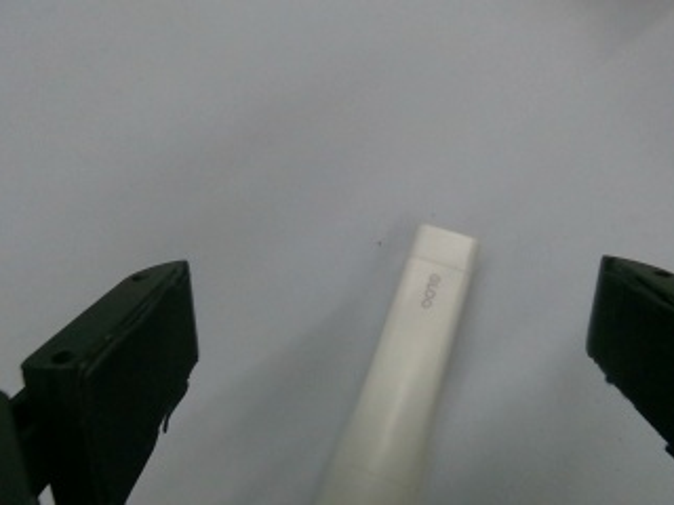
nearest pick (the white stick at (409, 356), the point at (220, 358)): The white stick at (409, 356)
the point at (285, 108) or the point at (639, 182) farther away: The point at (285, 108)
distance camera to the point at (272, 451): 0.14m
